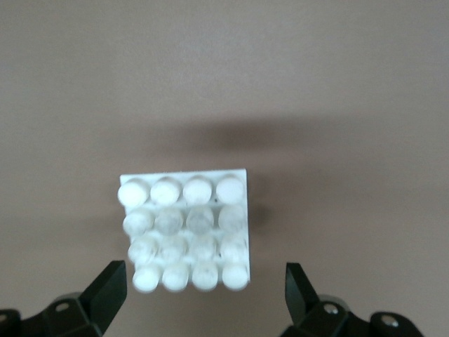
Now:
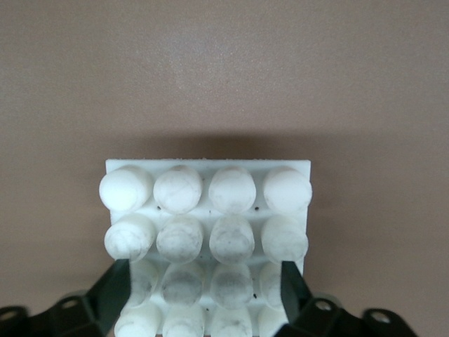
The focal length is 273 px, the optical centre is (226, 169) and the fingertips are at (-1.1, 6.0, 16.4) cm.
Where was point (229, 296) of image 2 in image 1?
[200, 255]
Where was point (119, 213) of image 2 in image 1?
[130, 208]
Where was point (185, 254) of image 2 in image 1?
[171, 230]
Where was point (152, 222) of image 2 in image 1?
[151, 212]
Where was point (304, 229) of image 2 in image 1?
[245, 212]
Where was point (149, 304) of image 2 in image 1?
[153, 262]
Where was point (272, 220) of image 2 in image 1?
[224, 207]
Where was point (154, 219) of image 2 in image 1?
[152, 210]
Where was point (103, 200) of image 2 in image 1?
[120, 201]
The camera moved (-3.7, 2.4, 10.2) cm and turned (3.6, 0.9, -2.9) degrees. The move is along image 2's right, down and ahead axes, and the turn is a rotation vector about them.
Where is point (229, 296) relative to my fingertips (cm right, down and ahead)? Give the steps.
In image 1: (200, 255)
Lens distortion: small
Corrected for the turn = (200, 255) rotated by (-3.6, -0.9, 2.9) degrees = (190, 273)
Disparity in x = 190 − 229 = -39 px
Pixels from centre = 190 − 226 = -36 px
Depth = (focal length × move right − pixels from centre × move ahead) ÷ disparity = (273 × (-3.7) − (-36) × 10.2) ÷ (-39) = (-1010.1 − (-367.2)) ÷ (-39) = -642.9 ÷ (-39) = 16.5 cm
Right of the camera = (x − centre x) × depth ÷ focal length = (229 − 226) × 16.5 ÷ 273 = 0.2 cm
Down from the camera = (y − centre y) × depth ÷ focal length = (296 − 169) × 16.5 ÷ 273 = 7.7 cm
Offset = (right, down, depth) − fingertips = (0.2, 7.7, 16.5) − (-1.1, 6.0, 16.4) = (1.3, 1.7, 0.1) cm
Is that point where the fingertips would close? maybe
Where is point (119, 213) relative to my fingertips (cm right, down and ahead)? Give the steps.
In image 1: (130, 208)
Lens distortion: small
Corrected for the turn = (130, 208) rotated by (-3.6, -0.9, 2.9) degrees = (122, 221)
Disparity in y = 221 − 213 = 8 px, too small to triangulate
Estimated depth ≈ 16.7 cm
Right of the camera = (x − centre x) × depth ÷ focal length = (119 − 226) × 16.7 ÷ 273 = -6.5 cm
Down from the camera = (y − centre y) × depth ÷ focal length = (213 − 169) × 16.7 ÷ 273 = 2.7 cm
Offset = (right, down, depth) − fingertips = (-6.5, 2.7, 16.7) − (-1.1, 6.0, 16.4) = (-5.4, -3.3, 0.3) cm
Is that point where the fingertips would close? no
